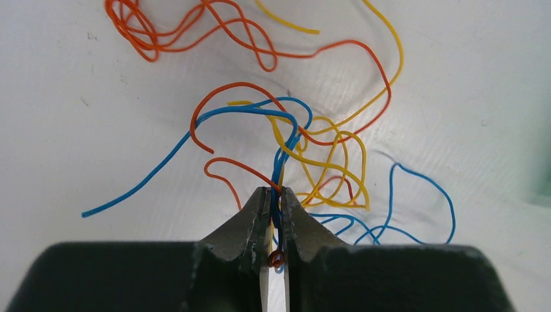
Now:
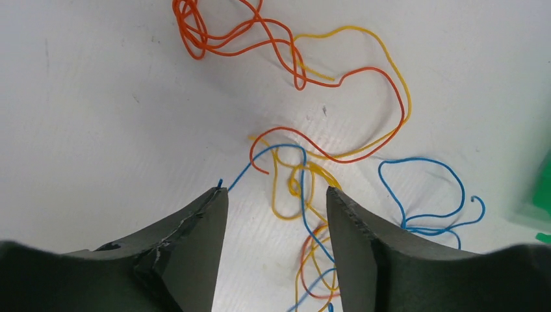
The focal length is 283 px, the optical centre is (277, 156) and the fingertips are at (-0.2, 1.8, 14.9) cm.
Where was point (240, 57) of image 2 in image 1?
[196, 49]
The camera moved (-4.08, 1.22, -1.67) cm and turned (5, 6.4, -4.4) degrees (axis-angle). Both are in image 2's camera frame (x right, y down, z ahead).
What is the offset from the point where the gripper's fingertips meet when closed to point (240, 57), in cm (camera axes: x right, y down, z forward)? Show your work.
Match in image 1: (196, 49)
Lens distortion: small
With the camera's turn undone = (196, 49) rotated by (-5, -6.4, 4.4) degrees = (171, 66)
Parallax in x = 171 − 240 = -69 px
Pixels from centre = 171 − 277 = -106 px
Depth = (focal length × move right − pixels from centre × move ahead) / parallax = (283 × (-4.08) − (-106) × (-1.67)) / (-69) = (-1154.64 − 177.02) / (-69) = -1331.66 / (-69) = 19.3 cm
Right of the camera = (x − centre x) × depth / focal length = (240 − 277) × 19.3 / 283 = -2.5 cm
Down from the camera = (y − centre y) × depth / focal length = (57 − 156) × 19.3 / 283 = -6.8 cm
From the fingertips = (right, down, depth) − fingertips = (-2.5, -6.8, 19.3) − (-0.2, 1.8, 14.9) = (-2.3, -8.6, 4.4) cm
If I closed now, would that point be between the fingertips? no
